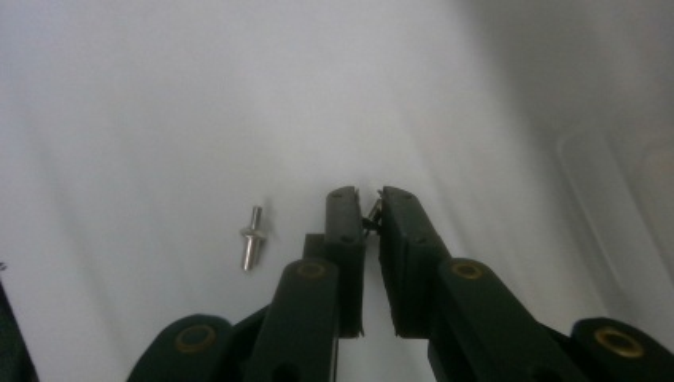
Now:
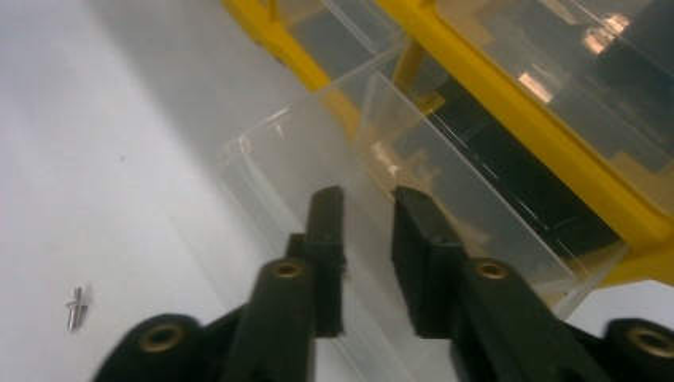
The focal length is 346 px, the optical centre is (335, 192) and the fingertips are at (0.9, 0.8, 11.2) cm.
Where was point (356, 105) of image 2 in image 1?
out of view
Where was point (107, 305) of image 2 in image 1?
[290, 236]
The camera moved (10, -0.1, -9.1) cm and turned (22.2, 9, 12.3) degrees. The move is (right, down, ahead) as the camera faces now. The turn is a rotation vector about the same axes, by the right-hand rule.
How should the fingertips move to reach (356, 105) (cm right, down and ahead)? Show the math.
Match in image 1: out of view, so can't triangulate
Estimated depth ≈ 15.8 cm
Right of the camera = (x − centre x) × depth / focal length = (356 − 335) × 15.8 / 346 = 1.0 cm
Down from the camera = (y − centre y) × depth / focal length = (105 − 192) × 15.8 / 346 = -4.0 cm
Offset = (right, down, depth) − fingertips = (1.0, -4.0, 15.8) − (0.9, 0.8, 11.2) = (0.1, -4.8, 4.6) cm
Would the fingertips close on that exact spot? no
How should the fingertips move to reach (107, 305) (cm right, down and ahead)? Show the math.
Match in image 1: (290, 236)
Lens distortion: small
Corrected for the turn = (290, 236) rotated by (-22.2, -9, -12.3) degrees = (251, 408)
Disparity in x = 251 − 107 = 144 px
Pixels from centre = 251 − 335 = -84 px
Depth = (focal length × move right − pixels from centre × move ahead) / disparity = (346 × 10 − (-84) × (-9.1)) / 144 = (3460 − 764.4) / 144 = 2695.6 / 144 = 18.7 cm
Right of the camera = (x − centre x) × depth / focal length = (107 − 335) × 18.7 / 346 = -12.3 cm
Down from the camera = (y − centre y) × depth / focal length = (305 − 192) × 18.7 / 346 = 6.1 cm
Offset = (right, down, depth) − fingertips = (-12.3, 6.1, 18.7) − (0.9, 0.8, 11.2) = (-13.2, 5.3, 7.5) cm
Would the fingertips close on that exact spot? no
